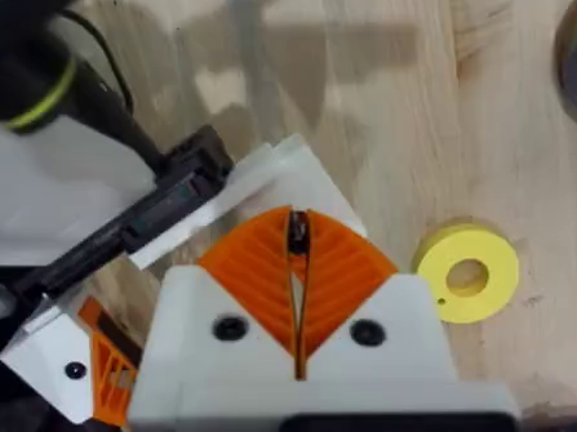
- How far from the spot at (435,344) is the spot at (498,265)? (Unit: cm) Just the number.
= 30.0
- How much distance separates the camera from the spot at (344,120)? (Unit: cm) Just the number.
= 37.0
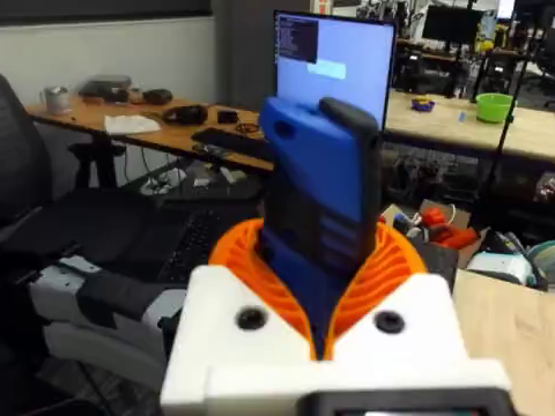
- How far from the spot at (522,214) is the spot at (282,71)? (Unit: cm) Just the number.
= 145.9
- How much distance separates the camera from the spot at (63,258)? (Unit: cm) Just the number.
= 52.4
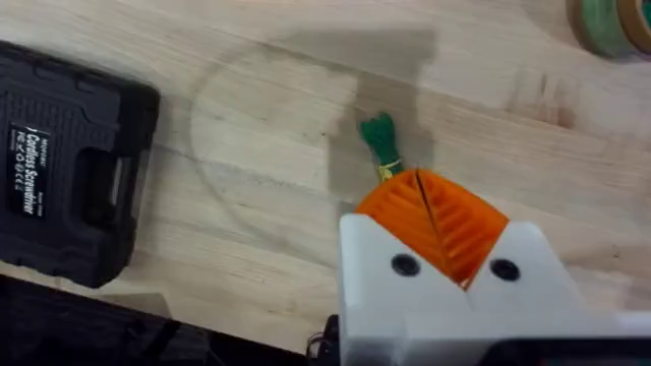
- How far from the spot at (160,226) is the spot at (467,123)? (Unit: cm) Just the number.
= 36.6
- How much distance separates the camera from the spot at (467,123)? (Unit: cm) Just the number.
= 40.0
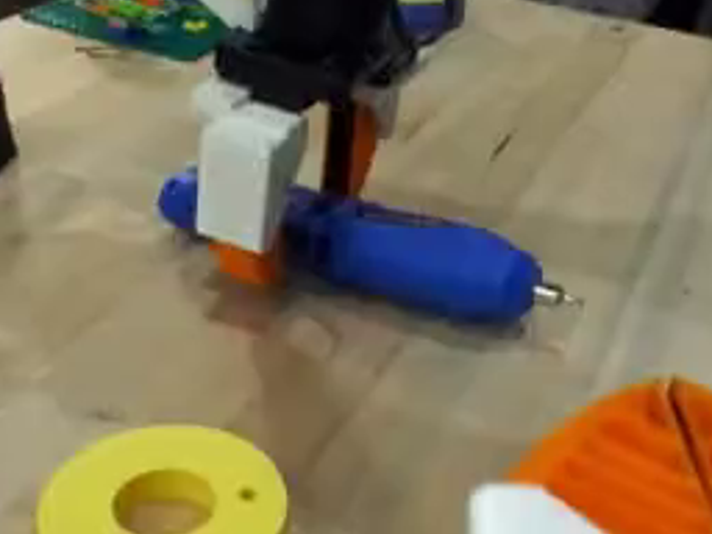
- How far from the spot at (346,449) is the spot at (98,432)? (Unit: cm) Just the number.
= 10.2
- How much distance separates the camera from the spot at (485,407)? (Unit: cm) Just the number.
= 44.9
